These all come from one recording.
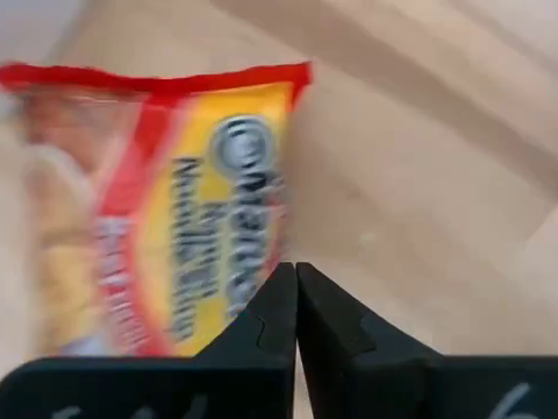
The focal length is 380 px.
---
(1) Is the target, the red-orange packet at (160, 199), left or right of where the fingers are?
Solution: Left
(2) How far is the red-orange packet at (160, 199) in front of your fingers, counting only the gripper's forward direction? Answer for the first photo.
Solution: 5.6 centimetres
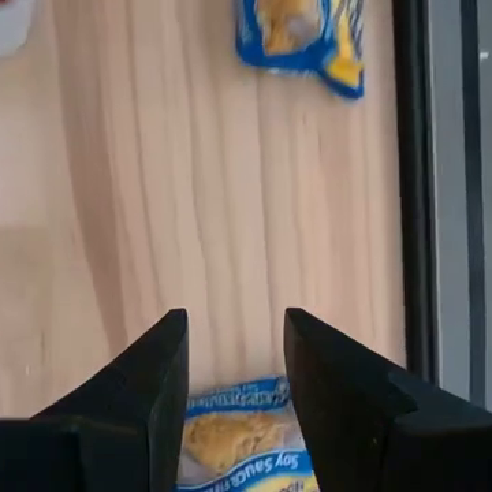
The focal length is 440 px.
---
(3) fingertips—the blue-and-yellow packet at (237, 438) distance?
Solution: 22.5 centimetres
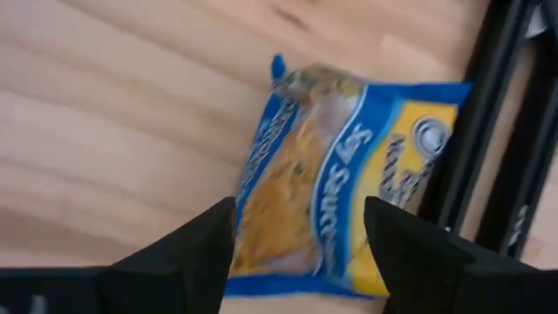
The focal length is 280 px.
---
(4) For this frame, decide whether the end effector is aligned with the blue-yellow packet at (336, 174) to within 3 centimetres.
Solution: Yep
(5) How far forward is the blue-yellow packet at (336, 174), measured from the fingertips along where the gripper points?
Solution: 2.4 centimetres
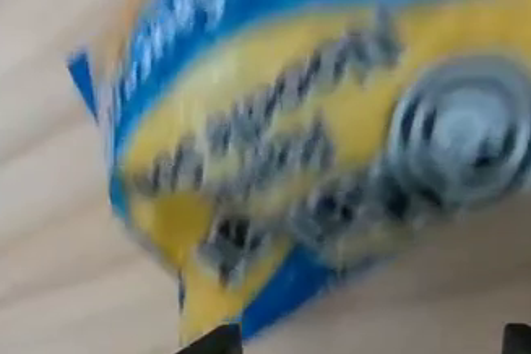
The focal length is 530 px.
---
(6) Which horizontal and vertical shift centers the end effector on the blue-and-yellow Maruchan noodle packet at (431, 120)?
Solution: Right by 0.5 centimetres, then up by 4.7 centimetres
